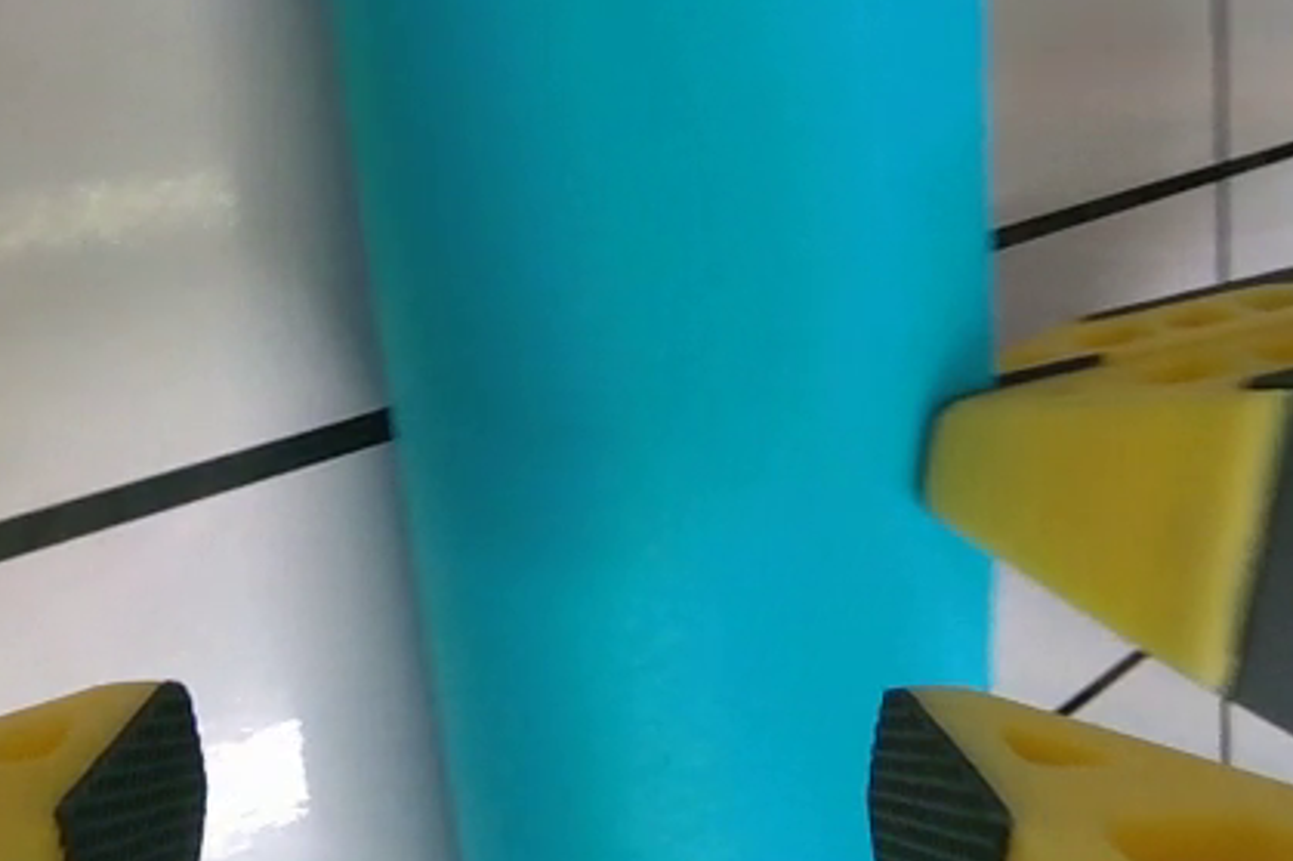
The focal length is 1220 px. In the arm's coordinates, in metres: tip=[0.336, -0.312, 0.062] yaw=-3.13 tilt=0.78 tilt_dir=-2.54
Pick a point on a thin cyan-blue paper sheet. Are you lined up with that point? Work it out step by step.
Thin cyan-blue paper sheet: pixel (665, 44)
Going straight down, the gripper lands at: (240, 587)
Offset right in the picture ≈ 0.034 m
Offset up in the picture ≈ 0.058 m
Picture right, in the arm's axes = (cos(yaw), sin(yaw)) = (cos(-3.13), sin(-3.13)) = (-1.000, -0.012)
Picture up, in the arm's axes = (-sin(yaw), cos(yaw)) = (0.012, -1.000)
Move = offset right × picture right + offset up × picture up = 0.034 × (-1.000, -0.012) + 0.058 × (0.012, -1.000) = (-0.033, -0.058) m
New position = tip + move = (0.336, -0.312) + (-0.033, -0.058) = (0.303, -0.370) m
Length of the move = √((-0.033)² + (-0.058)²) = 0.067 m
Lined up (within 0.02 m)? 0.067 ≥ 0.02, so no
